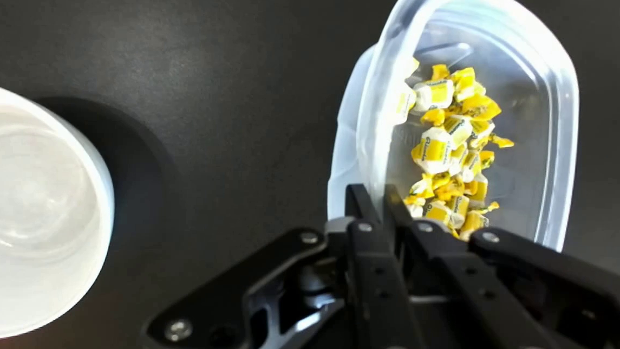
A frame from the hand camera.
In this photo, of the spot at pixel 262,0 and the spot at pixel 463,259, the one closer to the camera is the spot at pixel 463,259.
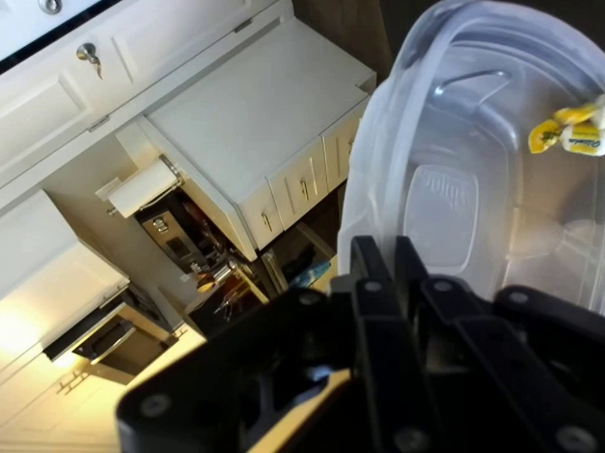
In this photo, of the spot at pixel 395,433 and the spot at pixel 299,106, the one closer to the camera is the spot at pixel 395,433.
